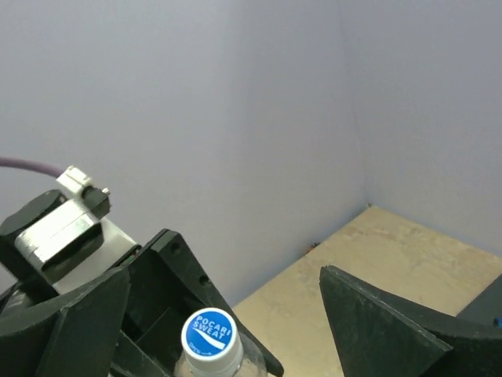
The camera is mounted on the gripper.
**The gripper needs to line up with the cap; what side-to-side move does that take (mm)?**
left by 8 millimetres

